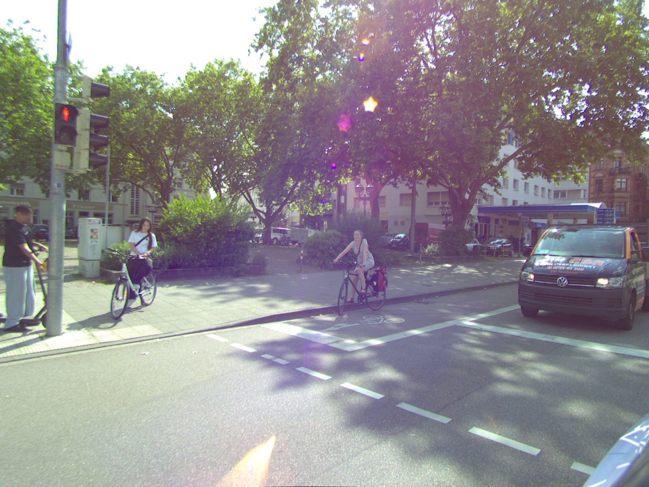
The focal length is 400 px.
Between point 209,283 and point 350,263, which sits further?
point 209,283

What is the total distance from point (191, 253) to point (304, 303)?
4633 millimetres

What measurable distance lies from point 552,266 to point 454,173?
14405 millimetres

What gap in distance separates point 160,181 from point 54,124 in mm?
41445

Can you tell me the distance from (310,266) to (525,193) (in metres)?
51.8

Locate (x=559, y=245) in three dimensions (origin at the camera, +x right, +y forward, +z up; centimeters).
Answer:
(542, 953, -4)

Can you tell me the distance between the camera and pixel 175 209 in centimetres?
1241

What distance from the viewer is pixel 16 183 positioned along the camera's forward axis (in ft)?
164

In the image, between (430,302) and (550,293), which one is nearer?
(550,293)

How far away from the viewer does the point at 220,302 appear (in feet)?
27.1

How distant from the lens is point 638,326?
776cm

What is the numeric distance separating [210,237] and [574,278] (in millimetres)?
9470

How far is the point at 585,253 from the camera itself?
26.4 feet

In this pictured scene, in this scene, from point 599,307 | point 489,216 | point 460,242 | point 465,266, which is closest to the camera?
point 599,307

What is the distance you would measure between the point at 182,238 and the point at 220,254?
4.08 feet

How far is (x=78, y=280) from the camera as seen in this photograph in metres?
9.99

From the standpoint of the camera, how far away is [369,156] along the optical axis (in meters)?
19.9

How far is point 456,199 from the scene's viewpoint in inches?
1162

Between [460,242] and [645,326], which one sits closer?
[645,326]

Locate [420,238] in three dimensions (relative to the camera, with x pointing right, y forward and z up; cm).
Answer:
(815, 3470, 44)

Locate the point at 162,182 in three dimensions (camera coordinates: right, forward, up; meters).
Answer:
(-18.79, 45.95, 6.77)

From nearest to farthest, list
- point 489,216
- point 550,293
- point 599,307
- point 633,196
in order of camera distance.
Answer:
1. point 599,307
2. point 550,293
3. point 489,216
4. point 633,196

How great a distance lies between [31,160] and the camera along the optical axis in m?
28.1
